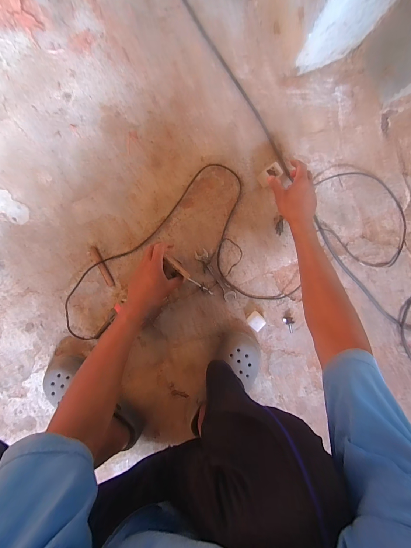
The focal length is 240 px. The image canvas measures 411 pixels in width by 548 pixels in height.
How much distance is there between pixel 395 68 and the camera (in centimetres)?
50.7

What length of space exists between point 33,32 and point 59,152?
0.28 metres

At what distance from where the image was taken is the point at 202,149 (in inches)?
22.95

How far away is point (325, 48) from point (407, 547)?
782 millimetres

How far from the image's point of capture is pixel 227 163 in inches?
23.18

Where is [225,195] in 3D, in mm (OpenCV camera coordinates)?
(52, -201, 597)

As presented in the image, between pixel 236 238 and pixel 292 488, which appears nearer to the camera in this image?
pixel 292 488

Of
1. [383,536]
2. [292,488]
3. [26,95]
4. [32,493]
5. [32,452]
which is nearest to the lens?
[383,536]

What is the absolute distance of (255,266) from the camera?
62.1cm

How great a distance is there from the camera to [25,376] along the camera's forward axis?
0.64 metres

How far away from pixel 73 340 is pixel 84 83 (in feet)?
2.04

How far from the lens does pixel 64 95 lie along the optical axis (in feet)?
1.86

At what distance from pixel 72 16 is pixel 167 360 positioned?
0.86 meters

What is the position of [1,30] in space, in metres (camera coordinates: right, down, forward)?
(-0.475, -0.572, 0.545)

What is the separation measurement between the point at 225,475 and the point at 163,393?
1.318 feet

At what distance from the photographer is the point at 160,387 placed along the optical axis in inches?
25.05

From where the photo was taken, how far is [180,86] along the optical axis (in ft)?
1.86

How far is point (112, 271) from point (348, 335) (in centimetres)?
51.7

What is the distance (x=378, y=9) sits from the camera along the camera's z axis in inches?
17.53

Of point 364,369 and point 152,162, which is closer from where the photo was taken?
point 364,369

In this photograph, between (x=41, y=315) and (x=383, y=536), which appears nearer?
(x=383, y=536)

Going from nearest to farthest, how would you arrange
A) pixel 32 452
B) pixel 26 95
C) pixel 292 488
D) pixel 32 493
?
pixel 292 488, pixel 32 493, pixel 32 452, pixel 26 95

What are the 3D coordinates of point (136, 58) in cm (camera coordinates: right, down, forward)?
(-16.8, -52.9, 56.1)
